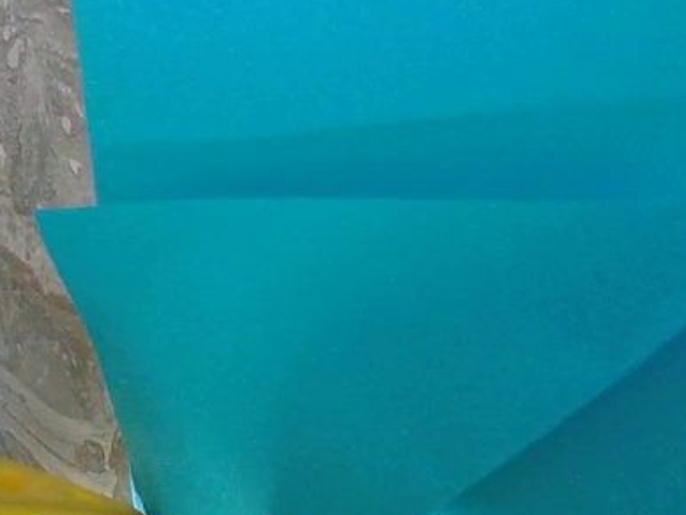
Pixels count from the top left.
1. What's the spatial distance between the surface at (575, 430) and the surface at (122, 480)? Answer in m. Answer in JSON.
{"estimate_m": 0.08}
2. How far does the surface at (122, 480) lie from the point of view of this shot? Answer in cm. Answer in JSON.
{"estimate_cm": 12}
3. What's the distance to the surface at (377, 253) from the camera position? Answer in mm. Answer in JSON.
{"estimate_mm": 80}
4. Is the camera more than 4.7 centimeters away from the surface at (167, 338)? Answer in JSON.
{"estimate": true}
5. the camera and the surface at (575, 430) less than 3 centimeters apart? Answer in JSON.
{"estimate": false}
